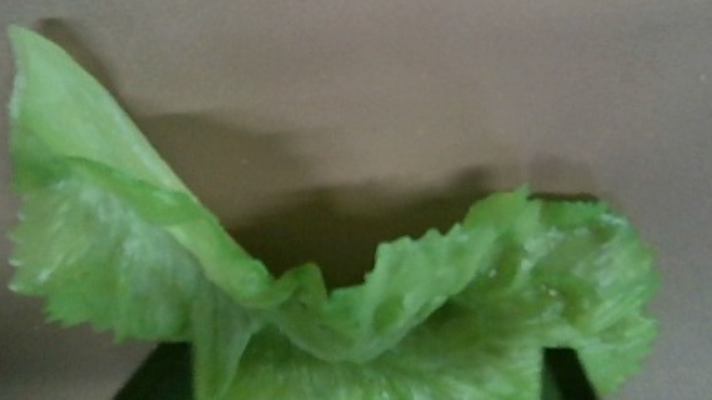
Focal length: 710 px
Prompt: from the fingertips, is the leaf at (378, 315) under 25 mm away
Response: No.

